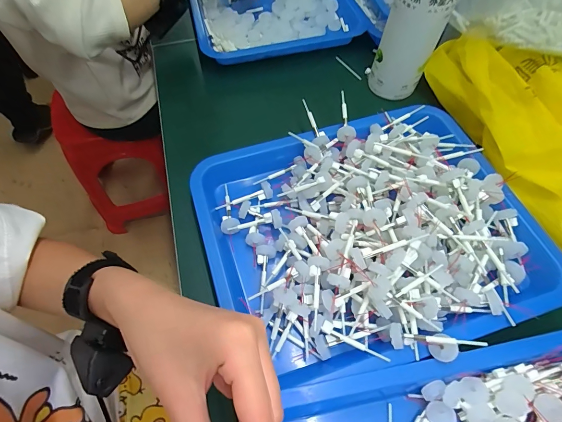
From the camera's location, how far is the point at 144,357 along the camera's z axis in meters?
0.185

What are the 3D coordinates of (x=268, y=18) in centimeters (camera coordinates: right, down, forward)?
(-2.4, -32.4, 54.5)

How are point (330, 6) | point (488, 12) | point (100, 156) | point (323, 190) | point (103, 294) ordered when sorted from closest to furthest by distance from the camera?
point (103, 294) → point (323, 190) → point (488, 12) → point (330, 6) → point (100, 156)

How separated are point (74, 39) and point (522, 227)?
1.816 ft

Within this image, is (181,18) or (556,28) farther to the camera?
(181,18)

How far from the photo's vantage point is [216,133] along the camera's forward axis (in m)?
0.535

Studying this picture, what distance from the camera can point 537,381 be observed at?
0.278 meters

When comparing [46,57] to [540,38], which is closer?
[540,38]

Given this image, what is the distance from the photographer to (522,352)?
284 mm

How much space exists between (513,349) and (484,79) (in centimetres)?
29.7

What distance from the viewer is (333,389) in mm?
261

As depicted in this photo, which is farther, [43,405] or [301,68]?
[301,68]

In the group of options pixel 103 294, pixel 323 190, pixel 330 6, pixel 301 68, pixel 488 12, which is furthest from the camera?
pixel 330 6

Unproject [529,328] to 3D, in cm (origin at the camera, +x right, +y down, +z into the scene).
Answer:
(21.5, 10.2, 29.5)

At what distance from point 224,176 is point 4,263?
228 mm

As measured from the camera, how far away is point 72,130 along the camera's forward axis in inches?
31.62

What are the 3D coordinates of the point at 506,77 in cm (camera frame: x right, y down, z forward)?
(25.2, -15.0, 38.0)

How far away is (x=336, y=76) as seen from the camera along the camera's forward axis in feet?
1.643

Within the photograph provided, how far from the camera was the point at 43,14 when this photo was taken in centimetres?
35.7

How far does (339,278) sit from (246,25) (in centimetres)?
45.8

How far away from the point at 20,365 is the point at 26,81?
70.39 inches

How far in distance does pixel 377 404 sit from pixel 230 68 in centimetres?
47.6

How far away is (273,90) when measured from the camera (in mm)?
497
